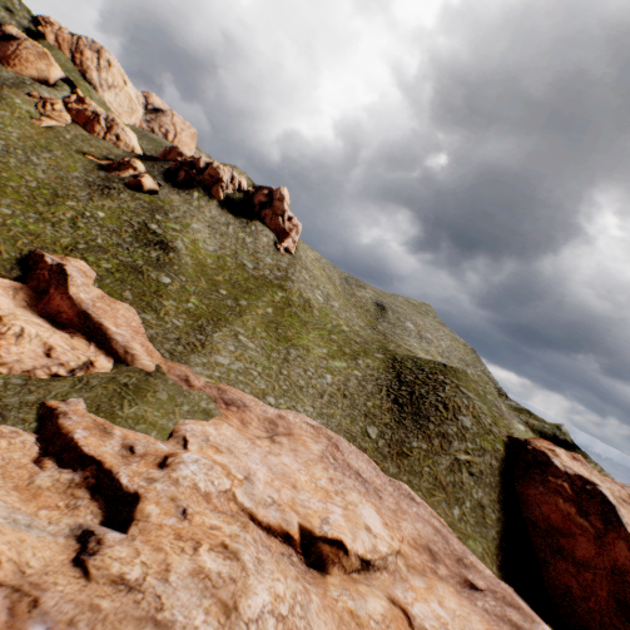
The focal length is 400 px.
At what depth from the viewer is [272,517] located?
20872 mm

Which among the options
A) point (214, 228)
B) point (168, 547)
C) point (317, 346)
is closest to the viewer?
point (168, 547)

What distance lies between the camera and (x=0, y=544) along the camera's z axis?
42.2 feet

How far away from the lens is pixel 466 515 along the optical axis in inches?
1283

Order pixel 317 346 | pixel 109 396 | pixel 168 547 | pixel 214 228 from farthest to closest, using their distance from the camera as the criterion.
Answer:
1. pixel 214 228
2. pixel 317 346
3. pixel 109 396
4. pixel 168 547

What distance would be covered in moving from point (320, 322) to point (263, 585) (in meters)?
40.3

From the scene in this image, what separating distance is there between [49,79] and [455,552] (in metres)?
94.0

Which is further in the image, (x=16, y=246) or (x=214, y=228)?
(x=214, y=228)

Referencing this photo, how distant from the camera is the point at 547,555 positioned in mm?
32194

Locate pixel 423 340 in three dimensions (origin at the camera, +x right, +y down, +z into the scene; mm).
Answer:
(20479, 4876, 73686)

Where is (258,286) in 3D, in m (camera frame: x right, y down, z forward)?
(-7.28, -3.61, 53.52)

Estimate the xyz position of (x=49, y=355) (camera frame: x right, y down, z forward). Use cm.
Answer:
(-1756, 277, 2734)

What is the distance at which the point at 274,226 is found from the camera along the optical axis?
70548 millimetres

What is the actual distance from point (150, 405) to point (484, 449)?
3125cm

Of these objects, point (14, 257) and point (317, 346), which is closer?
point (14, 257)

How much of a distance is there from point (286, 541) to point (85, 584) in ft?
32.9

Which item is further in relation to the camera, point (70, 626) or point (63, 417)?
point (63, 417)

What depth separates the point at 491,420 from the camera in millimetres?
42418

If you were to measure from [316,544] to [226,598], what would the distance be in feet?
26.0

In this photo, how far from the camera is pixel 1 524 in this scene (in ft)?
46.2

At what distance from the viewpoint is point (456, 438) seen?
38.4 metres

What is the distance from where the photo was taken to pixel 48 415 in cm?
2366

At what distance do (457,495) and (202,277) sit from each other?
3609 centimetres
